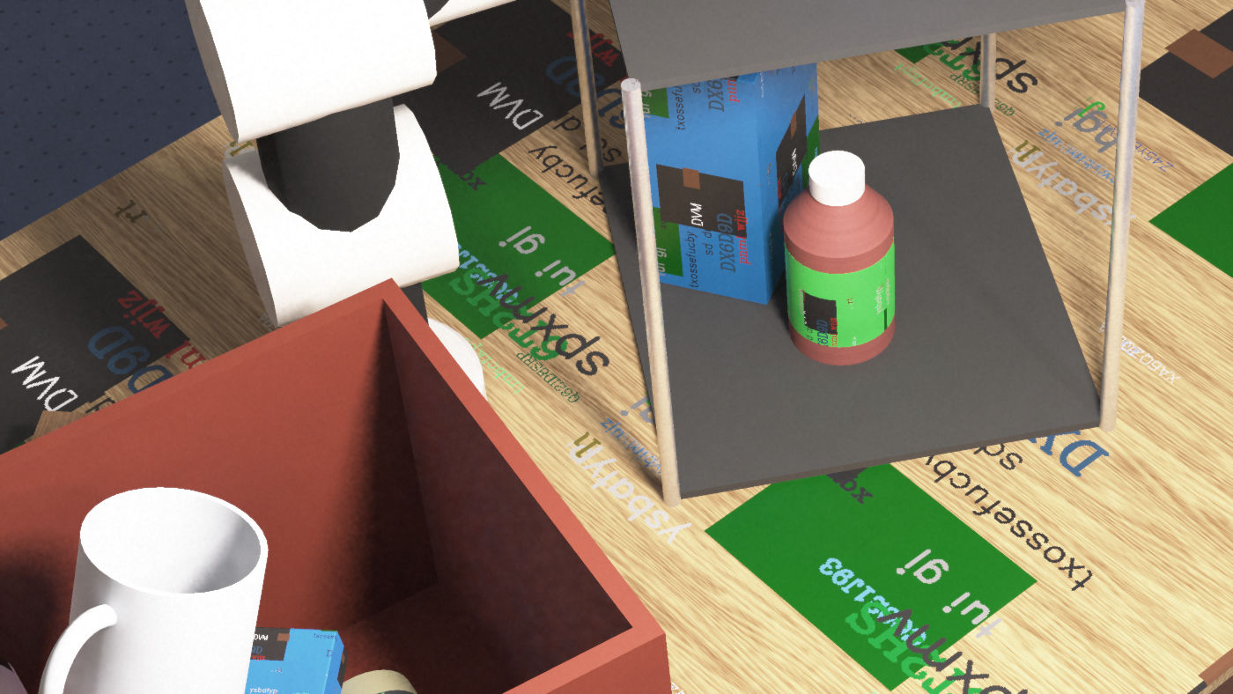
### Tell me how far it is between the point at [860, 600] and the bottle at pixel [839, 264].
0.19 m.

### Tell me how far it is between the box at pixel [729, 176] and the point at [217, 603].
0.48 m.

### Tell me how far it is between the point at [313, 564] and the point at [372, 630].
0.06 m.

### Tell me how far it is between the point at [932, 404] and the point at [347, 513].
0.34 m.

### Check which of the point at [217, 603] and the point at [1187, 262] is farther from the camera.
The point at [1187, 262].

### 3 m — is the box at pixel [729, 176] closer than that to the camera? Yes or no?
Yes.

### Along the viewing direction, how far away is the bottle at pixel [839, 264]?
1.56 m.

